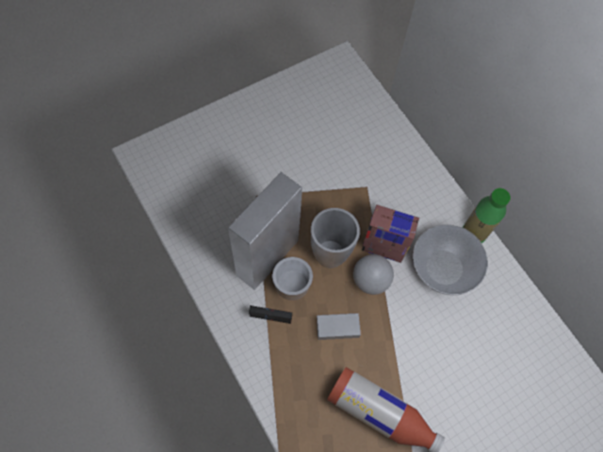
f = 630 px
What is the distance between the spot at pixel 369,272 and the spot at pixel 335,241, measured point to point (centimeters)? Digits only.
10

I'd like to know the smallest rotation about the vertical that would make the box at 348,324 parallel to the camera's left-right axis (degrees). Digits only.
4

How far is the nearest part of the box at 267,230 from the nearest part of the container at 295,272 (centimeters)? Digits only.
1

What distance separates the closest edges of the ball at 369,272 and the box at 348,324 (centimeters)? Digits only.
4

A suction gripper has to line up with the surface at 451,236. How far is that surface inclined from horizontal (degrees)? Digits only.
53

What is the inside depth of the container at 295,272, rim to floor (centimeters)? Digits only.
4

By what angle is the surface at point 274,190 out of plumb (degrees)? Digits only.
90

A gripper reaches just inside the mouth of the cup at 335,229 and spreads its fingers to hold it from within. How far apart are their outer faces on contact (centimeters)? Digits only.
7

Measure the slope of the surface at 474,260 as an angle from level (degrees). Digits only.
50

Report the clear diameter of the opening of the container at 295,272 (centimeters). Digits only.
6

